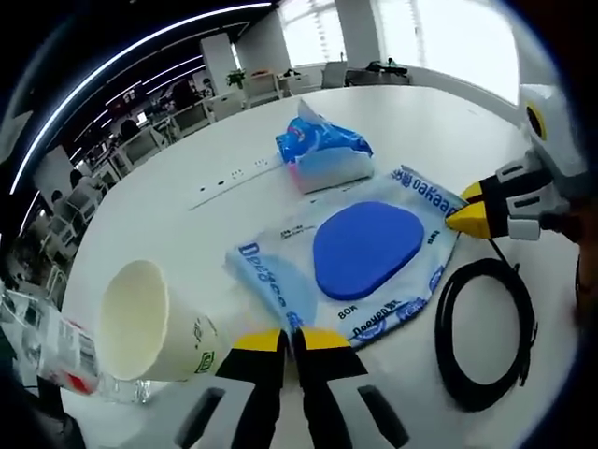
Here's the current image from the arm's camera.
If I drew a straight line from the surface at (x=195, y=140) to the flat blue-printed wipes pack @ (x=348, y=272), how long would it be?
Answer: 26.4 in
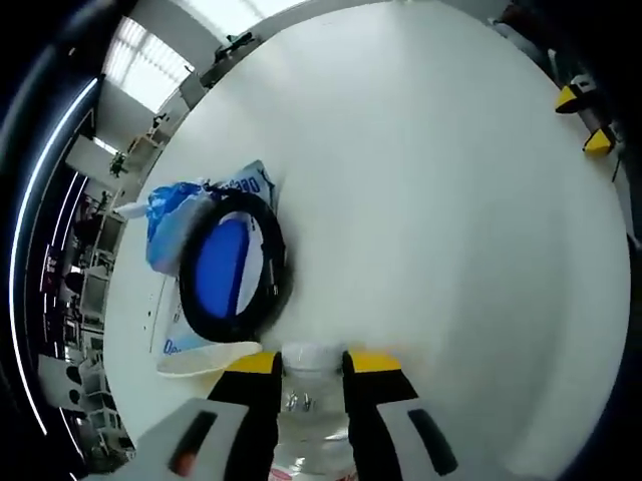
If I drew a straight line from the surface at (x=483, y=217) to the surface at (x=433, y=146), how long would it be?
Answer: 2.9 in
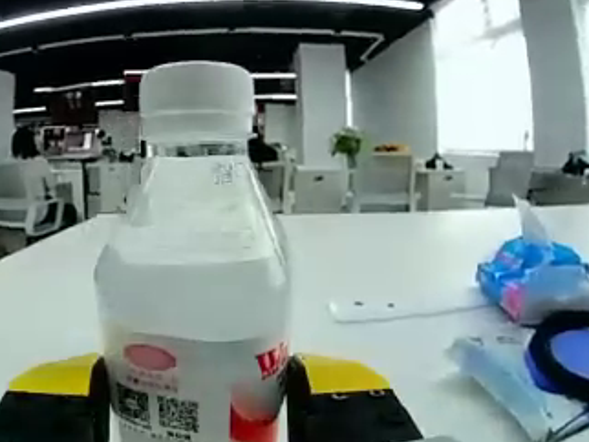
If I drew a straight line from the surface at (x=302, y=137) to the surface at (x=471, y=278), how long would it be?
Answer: 203.7 in
